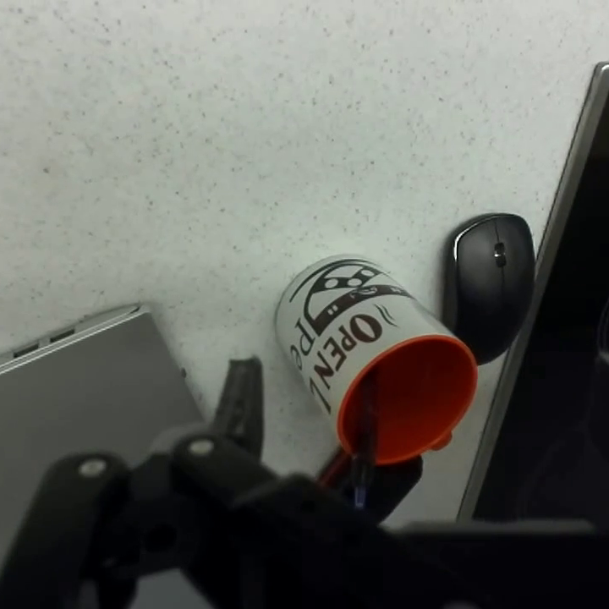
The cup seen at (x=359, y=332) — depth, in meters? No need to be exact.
About 0.31 m.
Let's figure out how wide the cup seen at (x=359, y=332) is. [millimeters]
About 77 mm.
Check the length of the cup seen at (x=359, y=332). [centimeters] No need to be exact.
About 13 cm.
